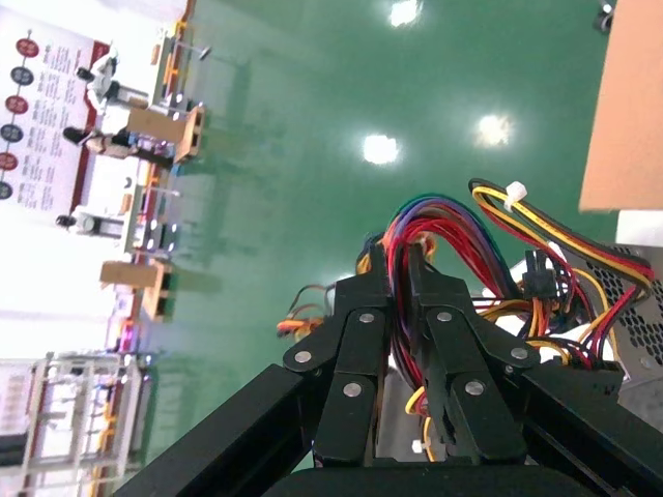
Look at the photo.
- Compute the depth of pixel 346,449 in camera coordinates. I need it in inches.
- 3in.
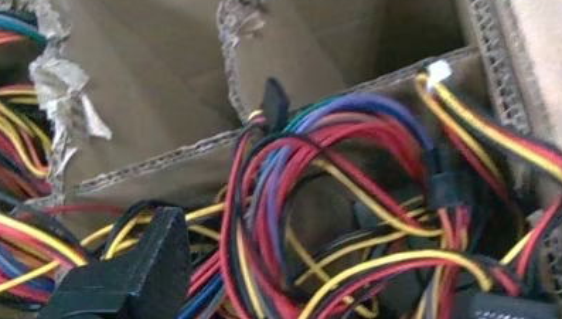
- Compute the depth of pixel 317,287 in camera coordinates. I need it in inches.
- 7in.
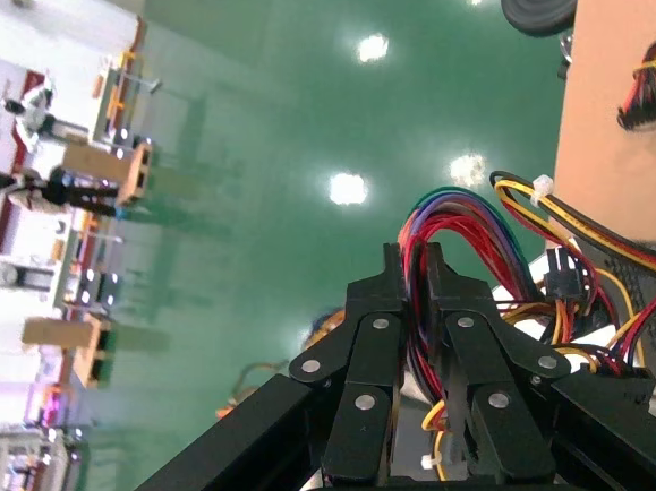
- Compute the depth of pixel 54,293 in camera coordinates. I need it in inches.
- 221in.
